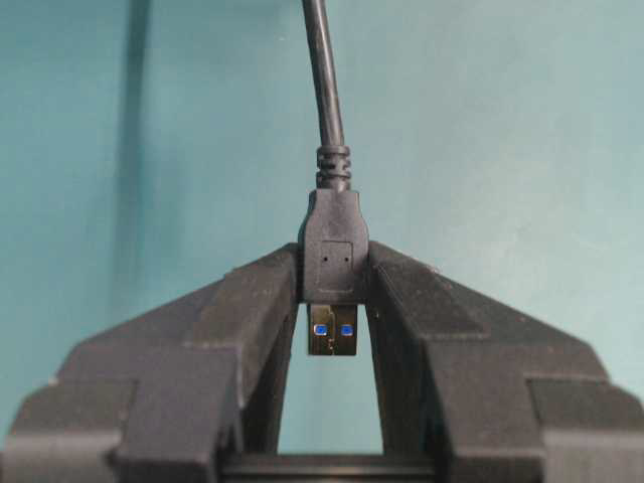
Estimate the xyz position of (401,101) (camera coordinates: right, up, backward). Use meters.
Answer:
(0.033, 0.049, -0.231)

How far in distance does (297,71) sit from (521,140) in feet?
0.30

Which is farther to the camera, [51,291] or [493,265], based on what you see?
[493,265]

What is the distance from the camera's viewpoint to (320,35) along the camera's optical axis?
0.16 meters

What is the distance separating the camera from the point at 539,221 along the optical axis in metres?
0.25

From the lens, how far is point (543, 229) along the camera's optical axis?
0.25 meters

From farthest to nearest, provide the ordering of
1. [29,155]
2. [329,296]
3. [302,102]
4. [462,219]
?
[462,219] > [302,102] > [29,155] > [329,296]

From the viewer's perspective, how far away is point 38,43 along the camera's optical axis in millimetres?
195

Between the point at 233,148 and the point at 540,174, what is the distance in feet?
0.40

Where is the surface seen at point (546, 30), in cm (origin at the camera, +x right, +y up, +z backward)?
(9.1, 7.9, -24.5)

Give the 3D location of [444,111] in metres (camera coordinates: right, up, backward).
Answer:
(0.049, 0.047, -0.236)

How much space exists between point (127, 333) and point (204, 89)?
140mm

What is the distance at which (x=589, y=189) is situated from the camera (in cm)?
25.7

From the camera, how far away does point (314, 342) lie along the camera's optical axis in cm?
15.3

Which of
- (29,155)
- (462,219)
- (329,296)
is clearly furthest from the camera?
(462,219)

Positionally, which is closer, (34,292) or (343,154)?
(343,154)

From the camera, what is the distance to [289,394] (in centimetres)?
23.1

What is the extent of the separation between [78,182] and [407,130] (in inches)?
4.51

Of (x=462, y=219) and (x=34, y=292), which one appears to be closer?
(x=34, y=292)

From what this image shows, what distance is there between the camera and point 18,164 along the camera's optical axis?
0.20m

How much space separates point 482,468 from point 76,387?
0.146ft

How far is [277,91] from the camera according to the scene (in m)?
0.22
